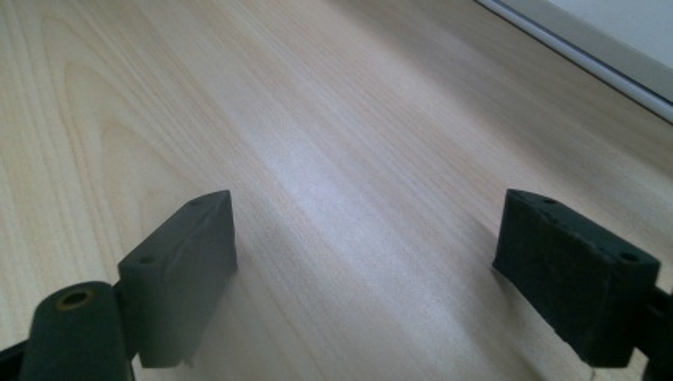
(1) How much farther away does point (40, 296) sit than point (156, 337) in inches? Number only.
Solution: 1.4
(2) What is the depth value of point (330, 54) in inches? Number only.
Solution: 5.7
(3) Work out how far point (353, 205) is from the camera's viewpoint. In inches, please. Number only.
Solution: 4.4
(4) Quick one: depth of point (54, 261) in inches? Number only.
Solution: 4.0
